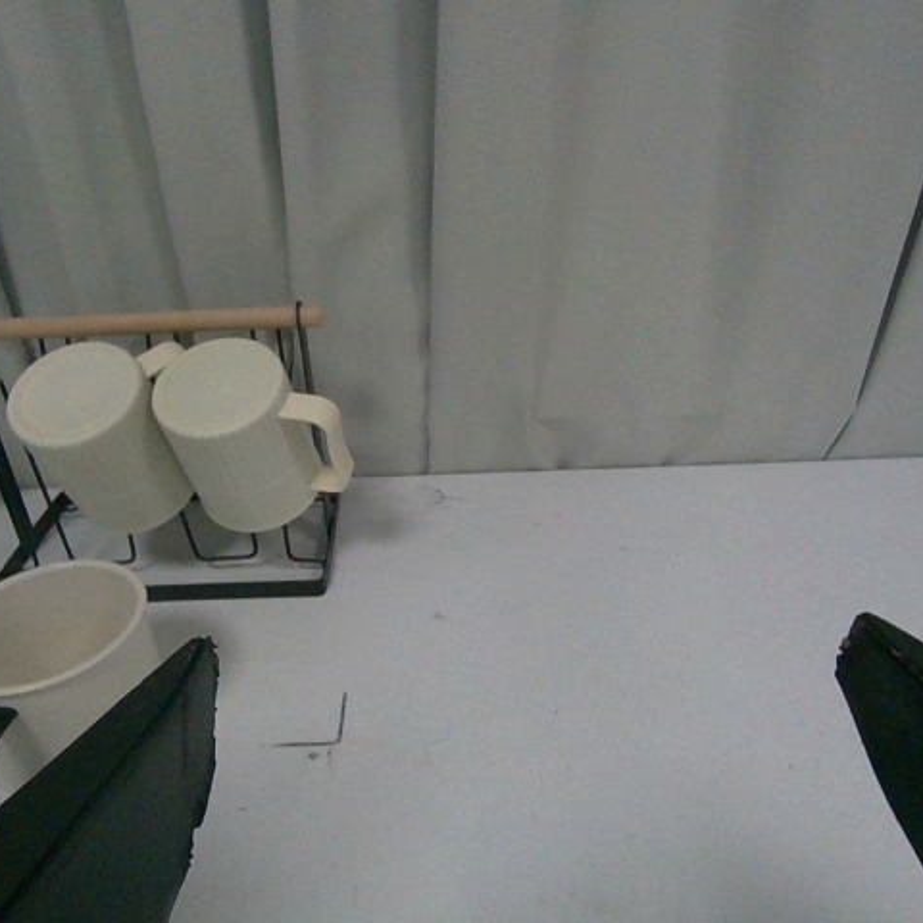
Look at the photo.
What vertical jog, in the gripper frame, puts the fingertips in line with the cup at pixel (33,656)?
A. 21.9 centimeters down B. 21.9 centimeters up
A
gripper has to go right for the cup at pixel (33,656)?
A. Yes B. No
B
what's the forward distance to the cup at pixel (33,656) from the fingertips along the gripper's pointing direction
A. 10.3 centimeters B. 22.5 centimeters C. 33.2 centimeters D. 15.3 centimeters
B
